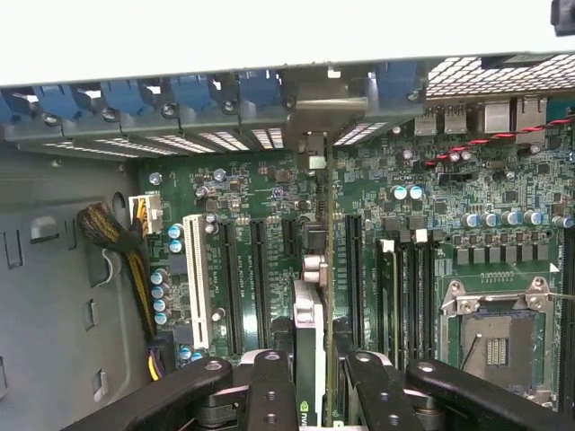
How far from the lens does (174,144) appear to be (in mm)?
161

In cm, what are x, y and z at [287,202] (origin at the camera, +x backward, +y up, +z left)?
(-22.9, 1.1, 0.0)

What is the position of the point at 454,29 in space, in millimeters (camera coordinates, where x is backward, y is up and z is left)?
(-75, 41, -36)

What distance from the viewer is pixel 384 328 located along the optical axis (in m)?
0.233

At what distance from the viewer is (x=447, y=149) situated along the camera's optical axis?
0.734 feet

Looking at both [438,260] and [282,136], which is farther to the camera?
[438,260]

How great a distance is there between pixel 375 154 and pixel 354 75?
119 millimetres

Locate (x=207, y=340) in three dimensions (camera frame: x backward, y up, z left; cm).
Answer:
(-22.5, -7.7, 5.0)

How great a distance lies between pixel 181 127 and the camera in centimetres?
12.0

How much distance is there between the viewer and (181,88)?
0.104m

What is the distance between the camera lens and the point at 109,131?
0.119 metres

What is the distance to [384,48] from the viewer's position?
7.6 centimetres

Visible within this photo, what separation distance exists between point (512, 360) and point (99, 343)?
25.9cm

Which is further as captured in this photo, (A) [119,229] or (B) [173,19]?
(A) [119,229]

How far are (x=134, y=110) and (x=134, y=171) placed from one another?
12.8 centimetres

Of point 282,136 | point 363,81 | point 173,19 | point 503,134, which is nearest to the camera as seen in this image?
point 173,19

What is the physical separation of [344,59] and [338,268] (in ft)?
0.560

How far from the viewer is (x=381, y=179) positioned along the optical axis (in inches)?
8.94

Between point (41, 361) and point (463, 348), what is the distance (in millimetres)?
240

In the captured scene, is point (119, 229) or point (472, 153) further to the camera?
point (472, 153)

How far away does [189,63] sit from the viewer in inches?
2.99

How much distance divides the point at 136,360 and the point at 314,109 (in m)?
0.194

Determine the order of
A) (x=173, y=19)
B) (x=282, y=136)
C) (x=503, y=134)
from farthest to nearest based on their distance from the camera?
(x=503, y=134) > (x=282, y=136) > (x=173, y=19)
